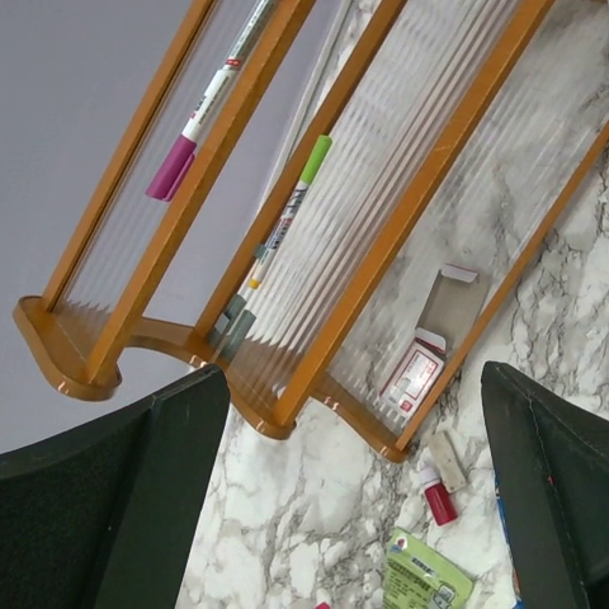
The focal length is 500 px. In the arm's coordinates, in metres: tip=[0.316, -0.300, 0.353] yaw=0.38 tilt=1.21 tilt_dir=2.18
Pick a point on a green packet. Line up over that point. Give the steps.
Green packet: at (421, 580)
Going straight down, the gripper lands at: (569, 422)
Offset right in the picture ≈ -0.145 m
Offset up in the picture ≈ -0.138 m
Picture right, in the arm's axes = (cos(yaw), sin(yaw)) = (cos(0.38), sin(0.38)) = (0.929, 0.371)
Picture up, in the arm's axes = (-sin(yaw), cos(yaw)) = (-0.371, 0.929)
Move = offset right × picture right + offset up × picture up = -0.145 × (0.929, 0.371) + (-0.138) × (-0.371, 0.929) = (-0.084, -0.182) m
Goal = tip + move = (0.316, -0.300) + (-0.084, -0.182) = (0.232, -0.482) m
Length of the move = √((-0.084)² + (-0.182)²) = 0.200 m
Lined up already (within 0.02 m)? 0.200 ≥ 0.02, so no
